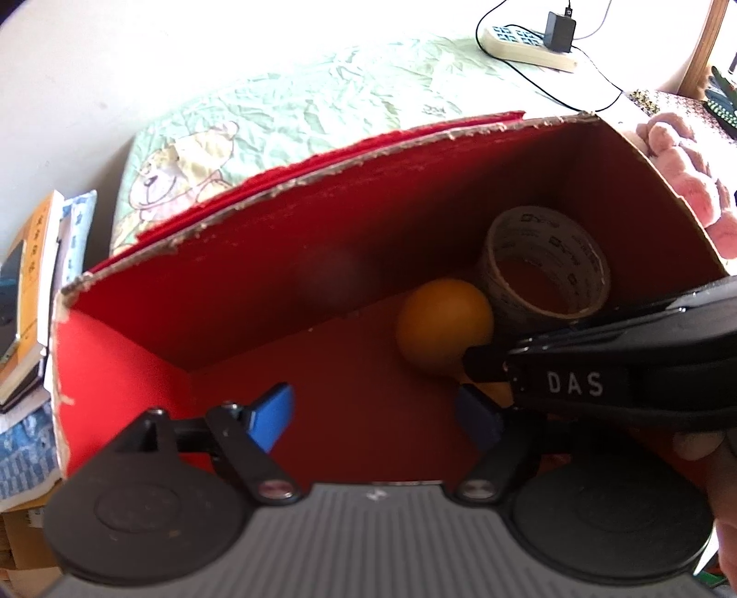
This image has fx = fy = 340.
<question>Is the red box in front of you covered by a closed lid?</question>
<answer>No, the top of the red box is open.</answer>
<question>The orange ball at (441, 331) is less than 35 centimetres from camera, true? Answer yes or no.</question>
<answer>yes</answer>
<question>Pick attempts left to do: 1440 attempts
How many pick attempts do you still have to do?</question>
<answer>1440 attempts</answer>
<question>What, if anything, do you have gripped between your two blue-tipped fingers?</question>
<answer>Nothing</answer>
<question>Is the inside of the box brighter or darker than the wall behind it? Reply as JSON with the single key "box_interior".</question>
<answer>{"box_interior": "darker"}</answer>
<question>Work out how far the power strip at (525, 44) is from the camera's viewpoint. Measure in cm. Roughly is fine.</question>
<answer>38 centimetres</answer>
